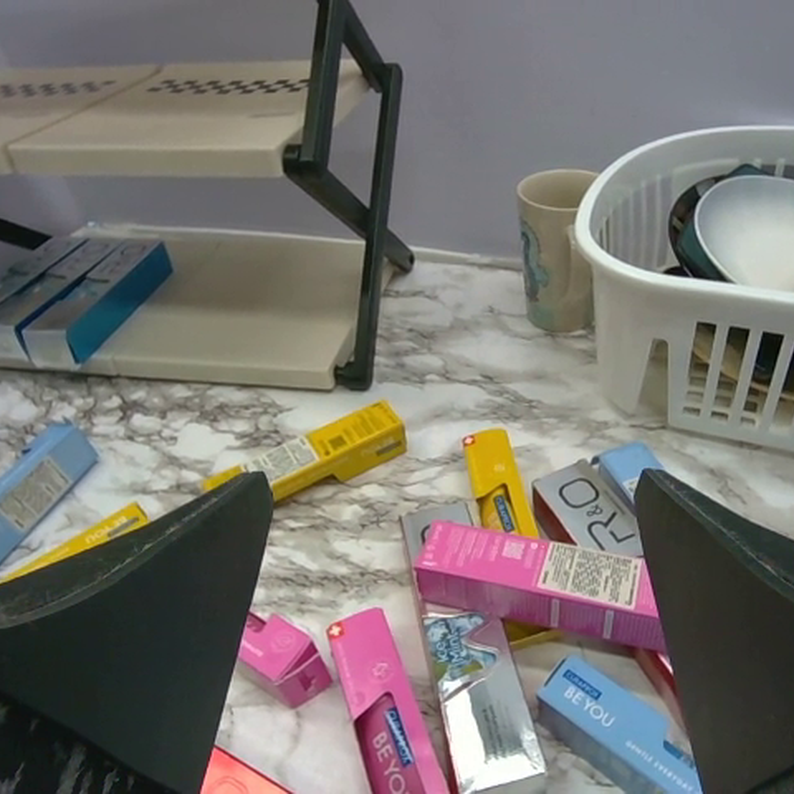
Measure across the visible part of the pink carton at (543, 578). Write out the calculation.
Physical span ≈ 4.8 cm
Edges: (535, 624), (551, 543)
Span in the image = √((551 - 535)² + (624 - 543)²) = 83 px
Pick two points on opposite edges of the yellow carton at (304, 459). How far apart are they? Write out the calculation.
Physical span ≈ 3.8 cm
Edges: (295, 439), (314, 482)
Span in the image = √((314 - 295)² + (482 - 439)²) = 47 px
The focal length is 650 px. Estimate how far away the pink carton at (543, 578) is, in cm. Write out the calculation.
Distance from the camera = focal length × physical span / span in the image = 650 × 4.8 / 83 = 37.6 cm
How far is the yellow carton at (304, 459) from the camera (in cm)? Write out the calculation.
Distance from the camera = focal length × physical span / span in the image = 650 × 3.8 / 47 = 52.6 cm
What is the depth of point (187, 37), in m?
0.730
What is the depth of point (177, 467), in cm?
55.7
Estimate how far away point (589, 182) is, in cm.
63.4
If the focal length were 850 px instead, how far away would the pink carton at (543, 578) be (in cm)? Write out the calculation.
Distance from the camera = focal length × physical span / span in the image = 850 × 4.8 / 83 = 49.2 cm
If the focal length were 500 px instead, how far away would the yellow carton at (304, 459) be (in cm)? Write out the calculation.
Distance from the camera = focal length × physical span / span in the image = 500 × 3.8 / 47 = 40.4 cm
